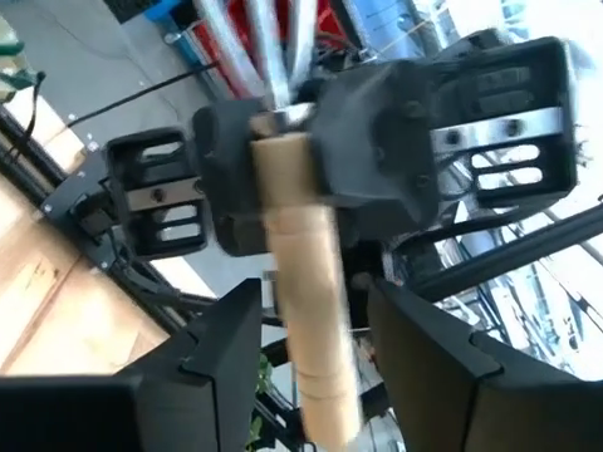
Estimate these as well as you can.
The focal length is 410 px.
Please tell me the depth of the spot at pixel (278,182) as seen from the camera. (Unit: centimetres) Leave out the unit.
9.9
Estimate the distance that separates the spot at pixel (10,33) and the spot at pixel (441,91). (Unit: centimetres) Leave out the unit.
47.0
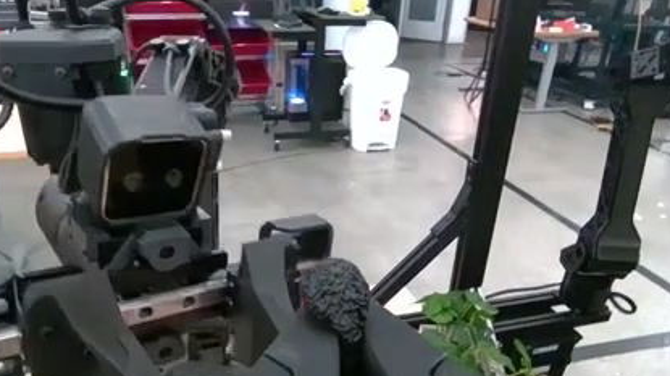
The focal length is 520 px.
Please tell me the depth of the spot at pixel (252,154) as seen from the camera. (Unit: centimetres) Leave out the unit.
401.2
Estimate the distance that separates the spot at pixel (531,165) and the spot at pixel (509,75). (Unit: centimetres) Leave out the unit.
371.0
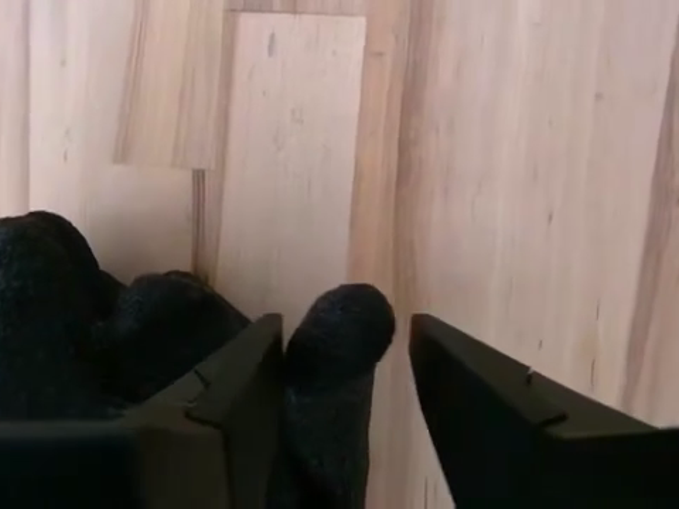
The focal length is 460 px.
Please tell me the depth of the spot at pixel (65,341) as seen from the camera. (Unit: centimetres) Leave out the unit.
10.1
Estimate the distance that separates the spot at pixel (586,267) and the spot at pixel (12,185). (Unit: centimetres) Leave out the unit.
19.7
